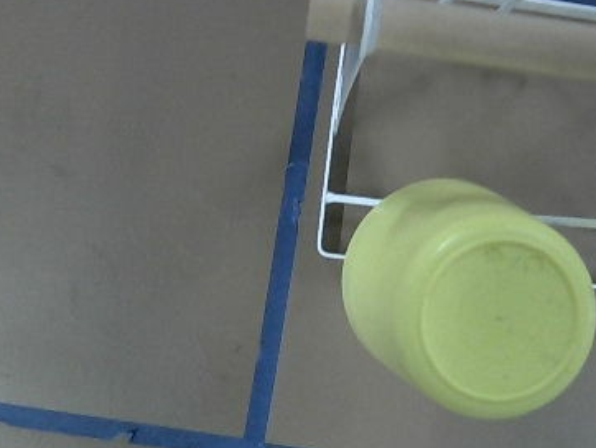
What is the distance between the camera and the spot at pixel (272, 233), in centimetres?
36.0 cm
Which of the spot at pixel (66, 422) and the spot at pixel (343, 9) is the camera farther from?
The spot at pixel (66, 422)
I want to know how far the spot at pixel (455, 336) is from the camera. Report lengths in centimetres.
20.1 cm
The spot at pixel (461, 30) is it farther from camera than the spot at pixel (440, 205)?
No
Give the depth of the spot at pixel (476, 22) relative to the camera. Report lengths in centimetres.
18.6 cm
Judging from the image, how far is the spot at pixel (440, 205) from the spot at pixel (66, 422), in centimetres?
22.3 cm
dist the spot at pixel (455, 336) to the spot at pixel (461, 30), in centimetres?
7.9 cm
